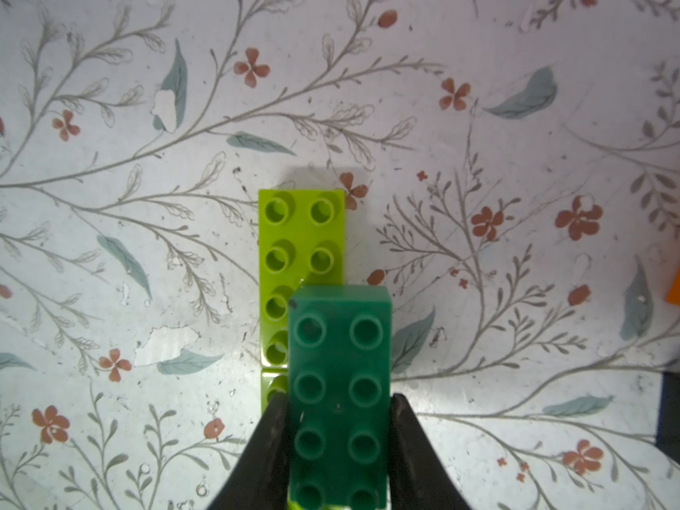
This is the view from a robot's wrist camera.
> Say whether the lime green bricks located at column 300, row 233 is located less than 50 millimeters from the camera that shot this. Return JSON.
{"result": false}
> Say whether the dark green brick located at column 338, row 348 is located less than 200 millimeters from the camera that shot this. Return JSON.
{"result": true}
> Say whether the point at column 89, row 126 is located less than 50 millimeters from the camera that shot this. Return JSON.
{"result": false}
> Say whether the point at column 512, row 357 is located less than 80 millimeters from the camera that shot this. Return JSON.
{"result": false}
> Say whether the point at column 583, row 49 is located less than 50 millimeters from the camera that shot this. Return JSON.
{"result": false}
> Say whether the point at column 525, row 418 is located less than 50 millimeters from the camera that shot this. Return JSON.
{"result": false}
